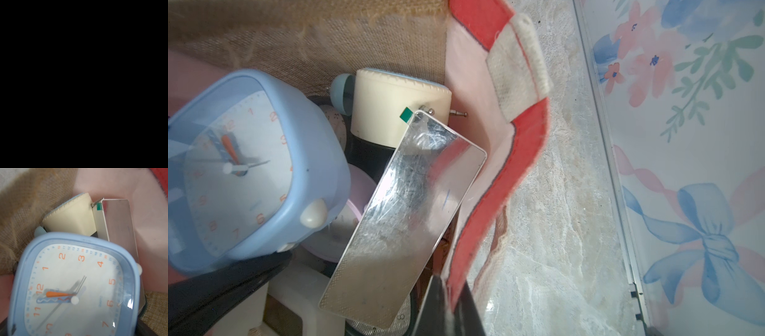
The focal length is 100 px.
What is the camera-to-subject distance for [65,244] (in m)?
0.075

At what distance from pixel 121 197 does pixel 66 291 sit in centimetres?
15.3

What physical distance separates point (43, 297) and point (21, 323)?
0.067 feet

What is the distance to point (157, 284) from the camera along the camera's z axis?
16.5 cm

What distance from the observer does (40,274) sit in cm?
7.2

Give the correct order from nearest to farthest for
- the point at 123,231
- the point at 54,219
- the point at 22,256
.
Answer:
the point at 22,256, the point at 54,219, the point at 123,231

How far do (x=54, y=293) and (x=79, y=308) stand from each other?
0.074 ft

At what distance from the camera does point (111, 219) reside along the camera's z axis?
136 mm

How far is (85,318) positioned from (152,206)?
0.144m

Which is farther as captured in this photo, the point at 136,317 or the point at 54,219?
the point at 54,219

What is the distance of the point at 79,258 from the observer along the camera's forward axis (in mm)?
78

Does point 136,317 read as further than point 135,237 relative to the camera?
No

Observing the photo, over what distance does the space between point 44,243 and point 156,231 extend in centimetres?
14.1

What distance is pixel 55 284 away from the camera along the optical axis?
74mm

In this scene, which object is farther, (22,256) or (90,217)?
(90,217)

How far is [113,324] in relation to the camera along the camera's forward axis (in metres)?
0.075

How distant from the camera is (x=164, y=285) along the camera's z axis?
0.155 meters

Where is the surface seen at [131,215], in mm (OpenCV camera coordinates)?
(73, -53, 160)

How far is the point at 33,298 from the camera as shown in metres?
0.069

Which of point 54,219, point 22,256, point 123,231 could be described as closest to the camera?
point 22,256

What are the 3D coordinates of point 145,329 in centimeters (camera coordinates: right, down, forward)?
(4.0, 4.8, 6.7)

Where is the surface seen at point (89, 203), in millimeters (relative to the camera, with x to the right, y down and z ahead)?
(6, -63, 137)

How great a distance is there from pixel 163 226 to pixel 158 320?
129 millimetres
